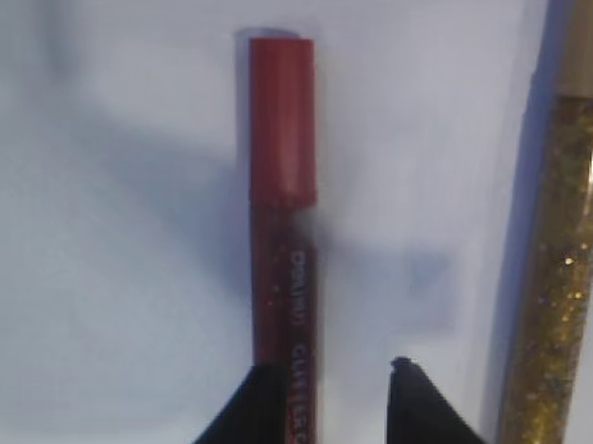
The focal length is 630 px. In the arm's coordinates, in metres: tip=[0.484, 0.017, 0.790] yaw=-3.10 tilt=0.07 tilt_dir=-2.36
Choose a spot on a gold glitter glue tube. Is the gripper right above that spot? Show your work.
Gold glitter glue tube: at (583, 141)
Going straight down, the gripper lands at: (330, 339)
Gap right in the picture ≈ 0.050 m
Gap up in the picture ≈ 0.048 m
Picture right, in the arm's axes = (cos(yaw), sin(yaw)) = (cos(-3.10), sin(-3.10)) = (-0.999, -0.042)
Picture up, in the arm's axes = (-sin(yaw), cos(yaw)) = (0.042, -0.999)
Move = gap right · picture right + gap up · picture up = 0.050 · (-0.999, -0.042) + 0.048 · (0.042, -0.999) = (-0.048, -0.050) m
Goal = tip + move = (0.484, 0.017) + (-0.048, -0.050) = (0.436, -0.033) m
Length of the move = √((-0.048)² + (-0.050)²) = 0.069 m
Lined up (within 0.02 m)? 0.069 ≥ 0.02, so no
